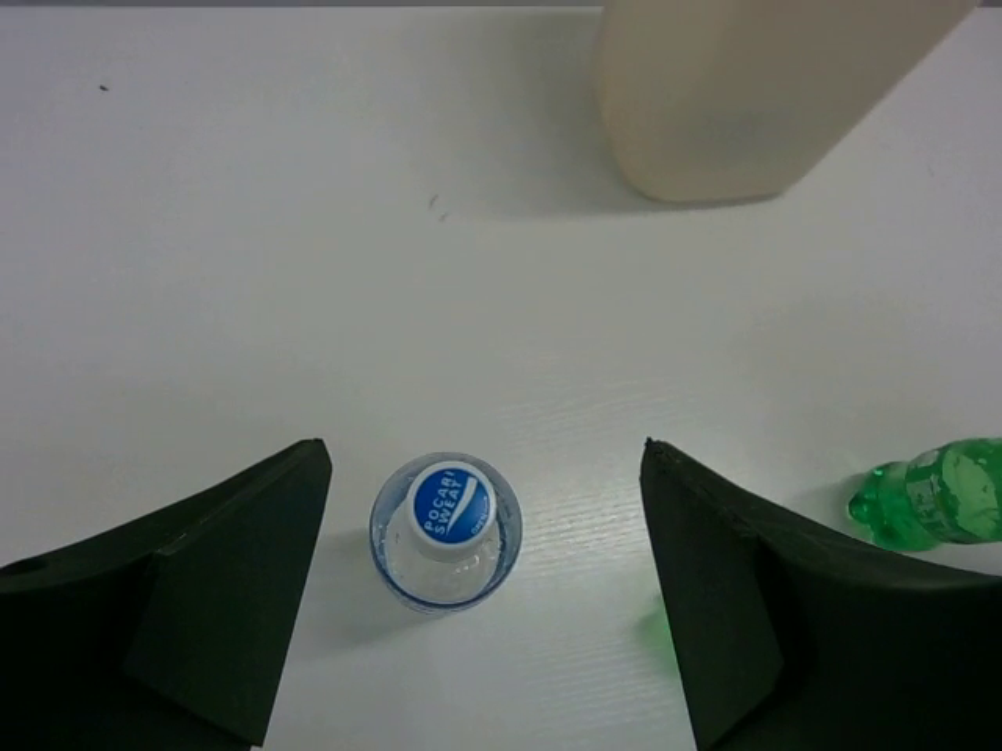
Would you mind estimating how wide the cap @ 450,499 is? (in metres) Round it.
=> 0.03 m
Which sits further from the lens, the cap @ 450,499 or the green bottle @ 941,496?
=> The green bottle
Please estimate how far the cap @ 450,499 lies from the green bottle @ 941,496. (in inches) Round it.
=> 13 in
